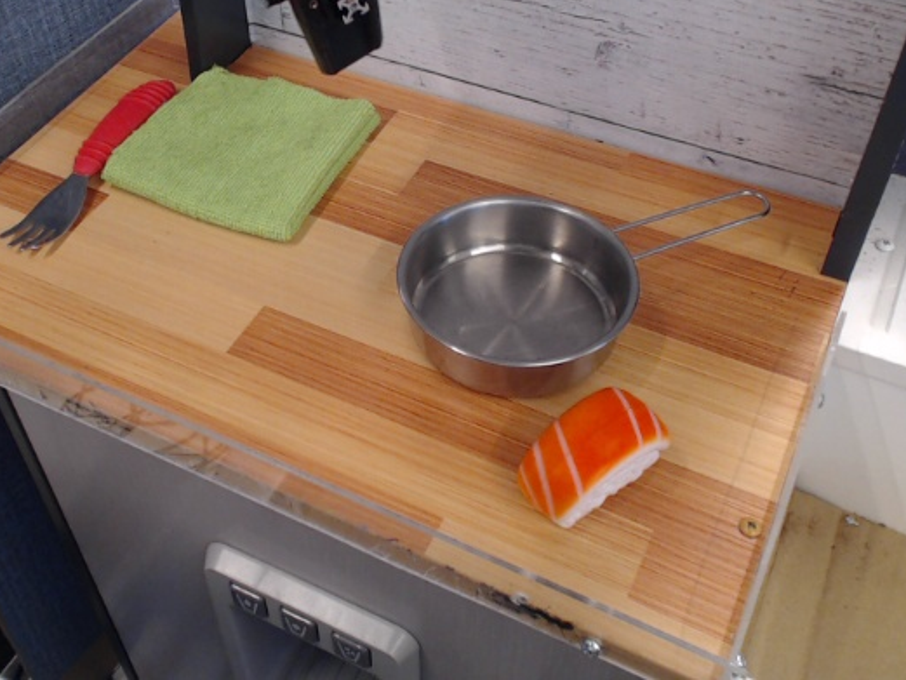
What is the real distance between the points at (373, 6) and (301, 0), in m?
0.030
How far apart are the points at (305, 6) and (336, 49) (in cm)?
3.4
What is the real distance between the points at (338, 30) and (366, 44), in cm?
1.5
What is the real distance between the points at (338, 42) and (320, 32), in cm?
1.9
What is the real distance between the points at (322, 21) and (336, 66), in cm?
2.7
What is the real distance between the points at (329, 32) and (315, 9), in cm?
2.2
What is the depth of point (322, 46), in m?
0.393
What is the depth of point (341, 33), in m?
0.402
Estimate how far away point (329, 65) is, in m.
0.405
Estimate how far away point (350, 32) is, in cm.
40.3
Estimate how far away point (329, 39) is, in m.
0.401
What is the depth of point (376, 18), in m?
0.396
